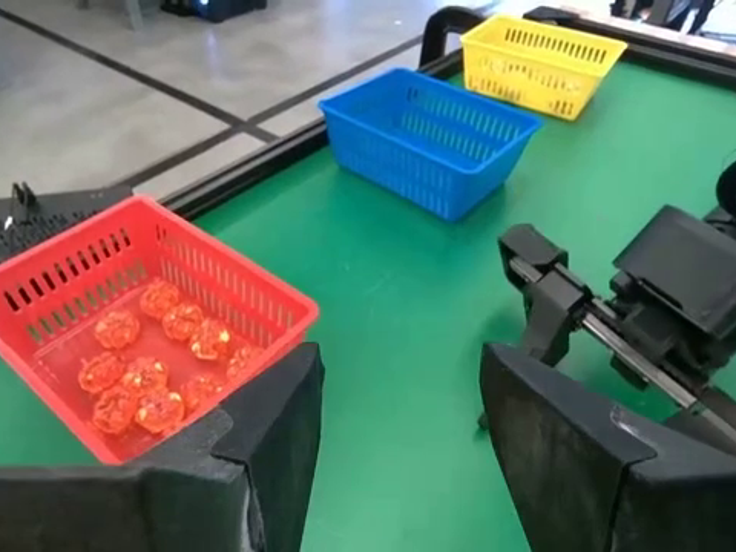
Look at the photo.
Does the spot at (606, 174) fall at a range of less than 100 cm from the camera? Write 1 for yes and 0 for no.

1

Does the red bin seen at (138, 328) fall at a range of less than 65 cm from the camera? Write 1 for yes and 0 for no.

1

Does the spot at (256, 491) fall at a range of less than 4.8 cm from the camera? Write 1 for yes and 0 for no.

0

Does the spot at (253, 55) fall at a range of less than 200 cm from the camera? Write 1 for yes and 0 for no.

0

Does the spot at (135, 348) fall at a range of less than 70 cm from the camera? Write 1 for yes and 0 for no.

1

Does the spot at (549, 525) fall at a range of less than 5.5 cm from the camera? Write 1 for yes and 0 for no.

0

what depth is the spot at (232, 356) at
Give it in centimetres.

28.4 cm.

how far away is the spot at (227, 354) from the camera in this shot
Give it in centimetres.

28.5 cm.

